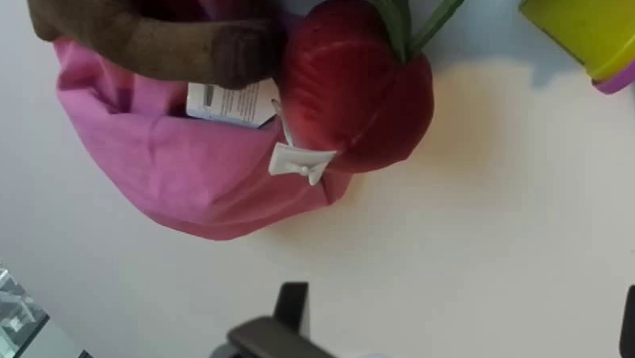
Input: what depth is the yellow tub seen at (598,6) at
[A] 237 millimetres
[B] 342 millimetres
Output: A
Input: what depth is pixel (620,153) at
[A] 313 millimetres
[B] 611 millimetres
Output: A
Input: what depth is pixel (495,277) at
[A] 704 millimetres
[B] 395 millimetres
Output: B
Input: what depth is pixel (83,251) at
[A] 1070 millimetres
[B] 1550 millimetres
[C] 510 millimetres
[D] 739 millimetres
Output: C
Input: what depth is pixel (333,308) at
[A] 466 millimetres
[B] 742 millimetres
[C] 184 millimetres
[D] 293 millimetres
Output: A
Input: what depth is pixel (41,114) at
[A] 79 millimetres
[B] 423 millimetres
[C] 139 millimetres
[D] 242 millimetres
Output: B
